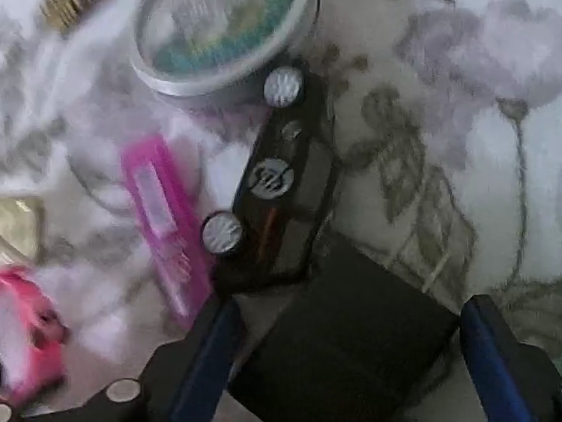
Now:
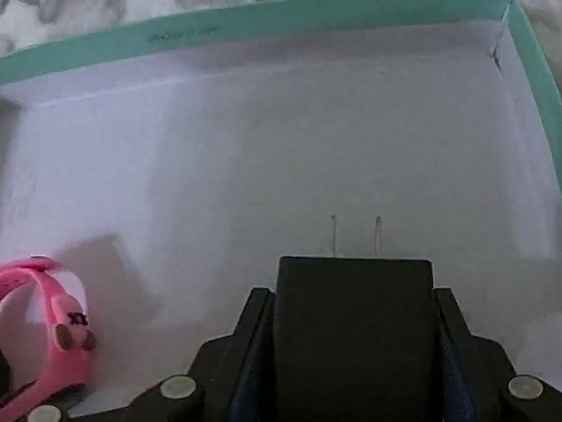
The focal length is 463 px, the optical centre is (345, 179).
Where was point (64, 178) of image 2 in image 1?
out of view
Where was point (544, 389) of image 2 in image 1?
on the gripper
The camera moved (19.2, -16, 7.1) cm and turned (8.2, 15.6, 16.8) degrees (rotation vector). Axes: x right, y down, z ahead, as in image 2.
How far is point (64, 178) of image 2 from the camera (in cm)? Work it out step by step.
In image 1: out of view, so can't triangulate
Estimated depth ≈ 14.7 cm
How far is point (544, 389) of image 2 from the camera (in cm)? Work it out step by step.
In image 1: it moves with the camera, so can't triangulate
Estimated depth ≈ 7.3 cm
